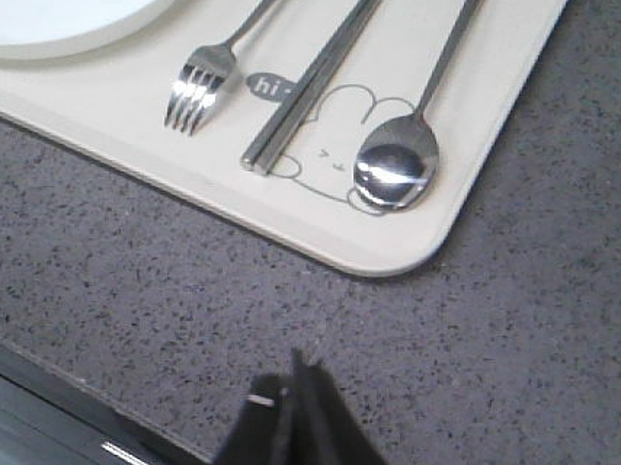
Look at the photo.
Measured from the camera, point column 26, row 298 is 304 millimeters away.
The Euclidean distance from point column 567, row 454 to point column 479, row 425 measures 32 millimeters.
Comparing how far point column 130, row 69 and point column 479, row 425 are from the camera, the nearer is point column 479, row 425.
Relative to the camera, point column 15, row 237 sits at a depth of 320 millimeters.
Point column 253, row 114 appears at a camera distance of 358 millimeters.
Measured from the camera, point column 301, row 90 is 359 millimeters away.
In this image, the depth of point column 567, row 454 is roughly 270 millimeters.
